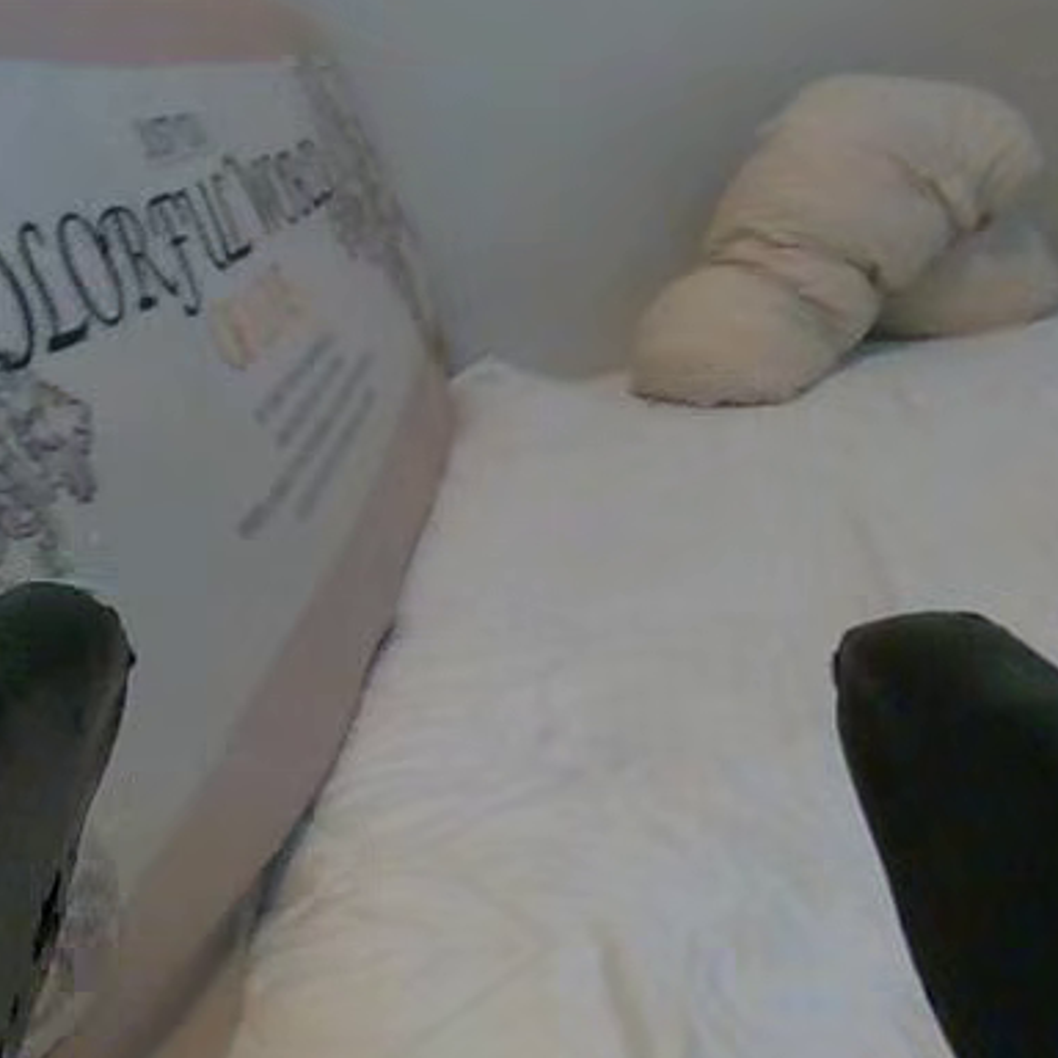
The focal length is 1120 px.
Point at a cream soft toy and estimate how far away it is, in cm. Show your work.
Location: (863, 219)
Edge pixels: (675, 282), (1038, 162)
Size in pixels = √((1038 - 675)² + (282 - 162)²) = 382 px
Physical size ≈ 35.0 cm
Depth = focal length · physical size / size in pixels = 1120 · 35.0 / 382 = 102.6 cm
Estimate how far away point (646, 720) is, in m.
0.587
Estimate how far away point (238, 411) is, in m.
0.629
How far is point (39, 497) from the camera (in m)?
0.425
